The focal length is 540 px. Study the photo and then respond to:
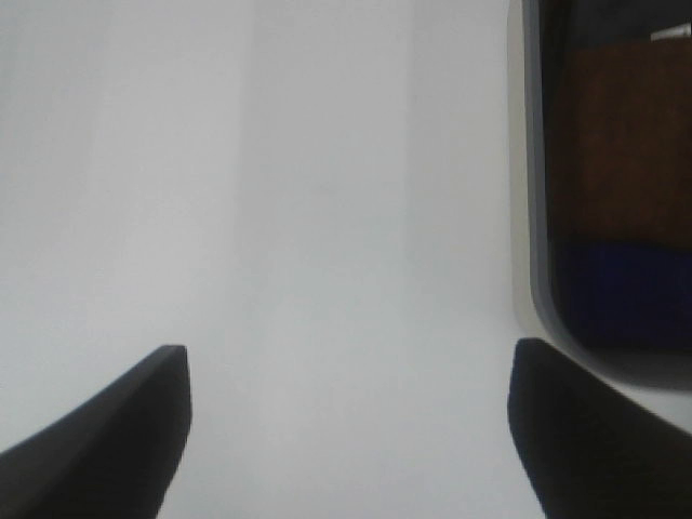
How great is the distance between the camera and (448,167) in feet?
1.59

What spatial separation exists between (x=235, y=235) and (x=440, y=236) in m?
0.19

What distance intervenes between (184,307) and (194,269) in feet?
0.12

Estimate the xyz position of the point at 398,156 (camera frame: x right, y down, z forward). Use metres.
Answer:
(0.048, -0.078, 0.496)

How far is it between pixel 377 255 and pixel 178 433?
1.219ft

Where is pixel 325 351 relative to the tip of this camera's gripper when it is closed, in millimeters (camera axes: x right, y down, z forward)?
(-18, 64, 345)

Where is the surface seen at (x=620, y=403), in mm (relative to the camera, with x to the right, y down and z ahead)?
(45, 27, 90)

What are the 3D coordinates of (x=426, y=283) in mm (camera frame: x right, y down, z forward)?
(69, 37, 465)

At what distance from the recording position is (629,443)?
7.8 cm

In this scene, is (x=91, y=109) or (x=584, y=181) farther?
(x=91, y=109)

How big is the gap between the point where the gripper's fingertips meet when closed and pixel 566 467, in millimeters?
46

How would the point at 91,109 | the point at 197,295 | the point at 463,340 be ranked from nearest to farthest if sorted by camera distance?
the point at 463,340 < the point at 197,295 < the point at 91,109

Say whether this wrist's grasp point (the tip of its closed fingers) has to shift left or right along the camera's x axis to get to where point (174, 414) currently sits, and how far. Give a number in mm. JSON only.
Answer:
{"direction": "left", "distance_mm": 35}

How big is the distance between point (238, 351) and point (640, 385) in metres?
0.33

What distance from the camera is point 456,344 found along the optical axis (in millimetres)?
450

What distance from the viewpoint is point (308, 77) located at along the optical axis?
0.53 metres

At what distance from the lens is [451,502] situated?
424mm

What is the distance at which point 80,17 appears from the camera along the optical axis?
0.59 m

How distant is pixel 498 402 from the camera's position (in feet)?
1.43

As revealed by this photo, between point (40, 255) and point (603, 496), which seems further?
point (40, 255)

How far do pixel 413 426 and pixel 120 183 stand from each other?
1.175 feet

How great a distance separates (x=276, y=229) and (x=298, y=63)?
0.555 feet

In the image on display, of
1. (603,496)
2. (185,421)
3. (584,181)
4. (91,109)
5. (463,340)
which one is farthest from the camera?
(91,109)

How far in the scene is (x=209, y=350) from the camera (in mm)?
483

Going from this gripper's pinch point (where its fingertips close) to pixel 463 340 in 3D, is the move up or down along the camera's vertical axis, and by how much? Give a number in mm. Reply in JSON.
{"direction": "down", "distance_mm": 51}

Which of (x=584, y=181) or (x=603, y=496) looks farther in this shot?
(x=584, y=181)

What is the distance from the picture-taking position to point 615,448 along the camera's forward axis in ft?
0.26
